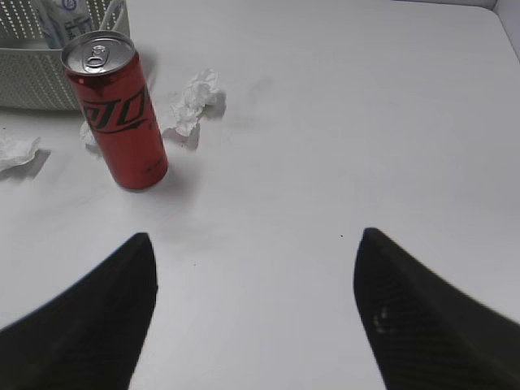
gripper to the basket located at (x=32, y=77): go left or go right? left
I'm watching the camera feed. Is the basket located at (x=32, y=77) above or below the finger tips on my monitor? above
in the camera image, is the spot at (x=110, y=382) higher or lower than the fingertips lower
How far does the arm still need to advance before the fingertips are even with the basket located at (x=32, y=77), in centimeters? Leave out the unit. 30.9
